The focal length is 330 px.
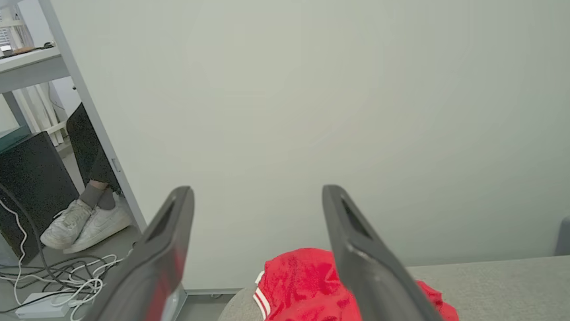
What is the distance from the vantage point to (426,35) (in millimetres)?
558

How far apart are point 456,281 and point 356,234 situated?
416 mm

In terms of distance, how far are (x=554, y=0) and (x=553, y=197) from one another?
0.367 meters

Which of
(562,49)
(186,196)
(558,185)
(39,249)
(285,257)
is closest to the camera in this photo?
(186,196)

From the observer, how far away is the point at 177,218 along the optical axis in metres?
0.088

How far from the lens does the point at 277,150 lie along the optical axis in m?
0.683

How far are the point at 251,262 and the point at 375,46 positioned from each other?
573mm

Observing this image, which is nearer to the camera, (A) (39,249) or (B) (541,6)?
(B) (541,6)

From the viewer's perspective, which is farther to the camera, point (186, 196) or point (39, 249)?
point (39, 249)

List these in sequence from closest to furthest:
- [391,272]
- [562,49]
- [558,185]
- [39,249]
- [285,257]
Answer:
[391,272] → [285,257] → [562,49] → [558,185] → [39,249]

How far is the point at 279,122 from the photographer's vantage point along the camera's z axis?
0.654 meters

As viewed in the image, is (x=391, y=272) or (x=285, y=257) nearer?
(x=391, y=272)

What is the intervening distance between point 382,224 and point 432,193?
0.403 ft

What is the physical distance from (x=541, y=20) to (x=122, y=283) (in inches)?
26.98

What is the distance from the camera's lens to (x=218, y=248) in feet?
2.703

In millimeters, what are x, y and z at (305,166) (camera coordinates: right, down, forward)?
(40, 12, 692)

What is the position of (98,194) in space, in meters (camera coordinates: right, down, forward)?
(-0.763, 0.141, 1.302)

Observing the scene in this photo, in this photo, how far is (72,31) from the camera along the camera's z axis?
1.986 ft

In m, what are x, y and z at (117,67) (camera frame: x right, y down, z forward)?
(-0.335, -0.186, 0.631)

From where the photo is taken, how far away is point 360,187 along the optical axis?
0.700m

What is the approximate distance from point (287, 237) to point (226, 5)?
1.680 ft

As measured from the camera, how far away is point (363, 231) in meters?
0.086

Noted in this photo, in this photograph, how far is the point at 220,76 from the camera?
24.49 inches
